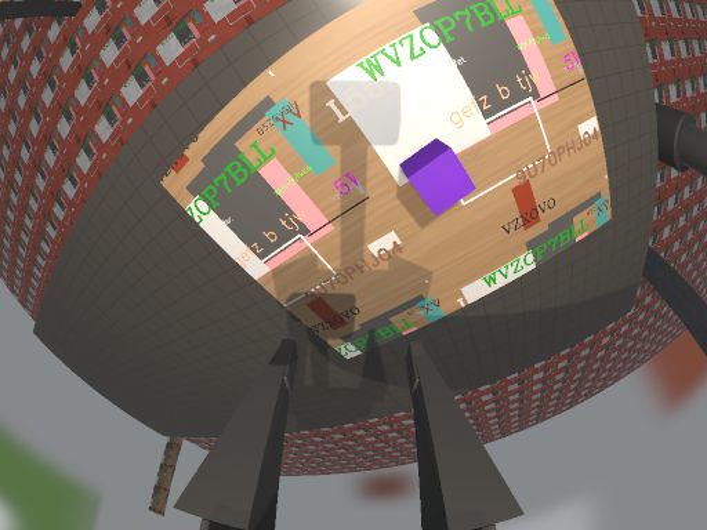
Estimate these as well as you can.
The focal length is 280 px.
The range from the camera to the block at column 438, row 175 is 197 mm.
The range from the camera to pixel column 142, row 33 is 657 mm.
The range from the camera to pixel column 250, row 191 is 245 mm.
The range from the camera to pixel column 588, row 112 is 185 mm.
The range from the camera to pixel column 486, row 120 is 205 mm.
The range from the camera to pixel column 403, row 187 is 245 mm.
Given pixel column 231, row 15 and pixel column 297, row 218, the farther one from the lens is pixel column 231, row 15.
